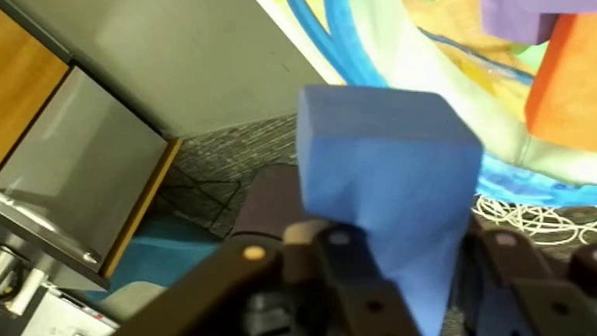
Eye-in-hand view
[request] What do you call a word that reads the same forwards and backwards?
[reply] A palindrome
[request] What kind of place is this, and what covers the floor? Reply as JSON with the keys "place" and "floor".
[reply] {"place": "indoor room", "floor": "dark grey streaky covering"}
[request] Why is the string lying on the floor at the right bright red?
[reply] The string on the floor isn't red; it's a whitish cream colour.
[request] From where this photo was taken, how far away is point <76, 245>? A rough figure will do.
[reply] approx. 2.3 m
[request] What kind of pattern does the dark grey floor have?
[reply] Thin, streaky lines
